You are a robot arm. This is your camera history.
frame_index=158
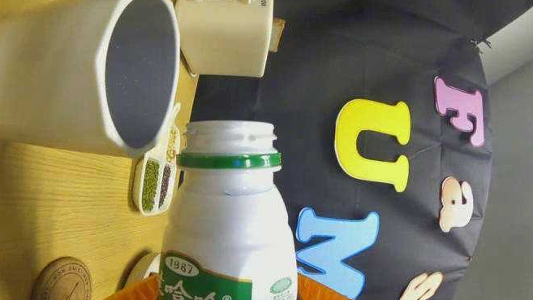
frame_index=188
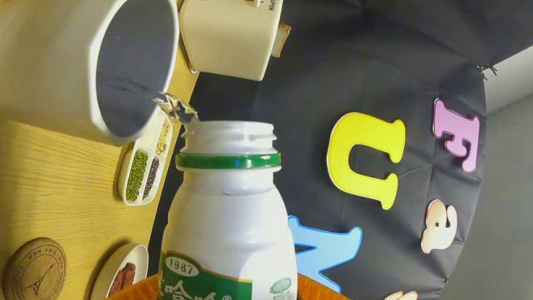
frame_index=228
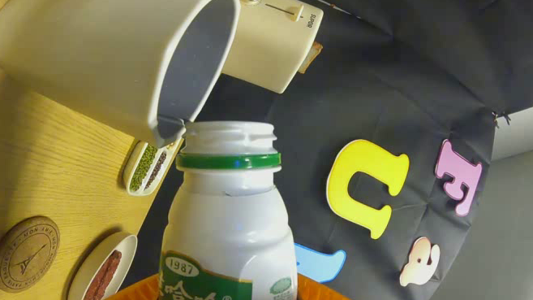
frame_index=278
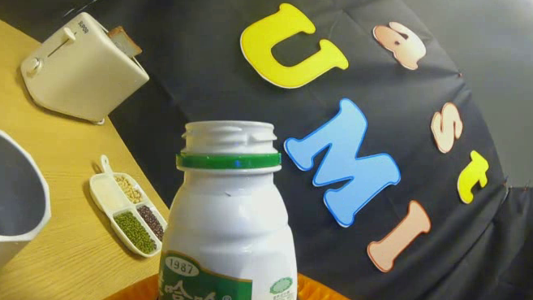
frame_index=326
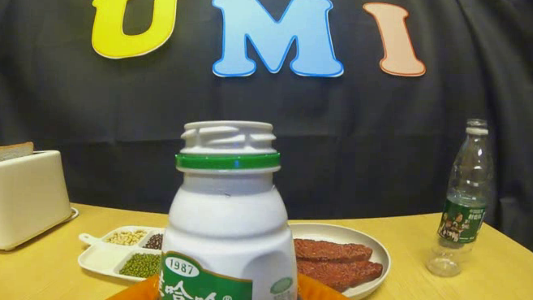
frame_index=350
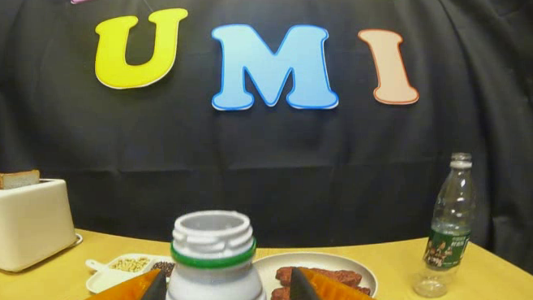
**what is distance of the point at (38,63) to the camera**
63.2 centimeters.

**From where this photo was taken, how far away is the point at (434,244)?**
Approximately 28.2 centimeters.

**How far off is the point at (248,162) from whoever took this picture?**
Estimated at 68.0 centimeters.

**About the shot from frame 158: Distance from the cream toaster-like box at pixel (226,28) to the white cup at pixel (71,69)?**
Close to 36.6 centimeters.

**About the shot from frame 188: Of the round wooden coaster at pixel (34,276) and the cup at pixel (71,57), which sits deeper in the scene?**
My answer is the round wooden coaster.

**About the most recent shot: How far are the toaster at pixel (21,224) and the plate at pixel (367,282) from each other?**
58.6 centimeters

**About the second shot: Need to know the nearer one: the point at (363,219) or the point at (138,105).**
The point at (138,105).

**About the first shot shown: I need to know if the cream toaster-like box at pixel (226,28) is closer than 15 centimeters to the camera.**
no

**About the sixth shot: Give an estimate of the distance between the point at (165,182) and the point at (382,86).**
Roughly 68.6 centimeters in a straight line.

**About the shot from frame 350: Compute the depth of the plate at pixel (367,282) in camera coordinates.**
Looks like 32.8 centimeters.

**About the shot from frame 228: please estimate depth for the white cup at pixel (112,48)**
Maybe 5.7 centimeters.

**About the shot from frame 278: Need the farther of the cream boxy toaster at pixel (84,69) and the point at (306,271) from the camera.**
The point at (306,271) is farther.

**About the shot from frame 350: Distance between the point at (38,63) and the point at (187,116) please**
64.5 centimeters

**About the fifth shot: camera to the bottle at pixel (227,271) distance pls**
The depth is 7.7 centimeters.

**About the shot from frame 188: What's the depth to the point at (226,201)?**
I'd estimate 8.6 centimeters.

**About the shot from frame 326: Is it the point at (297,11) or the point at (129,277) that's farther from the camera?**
The point at (297,11) is farther.

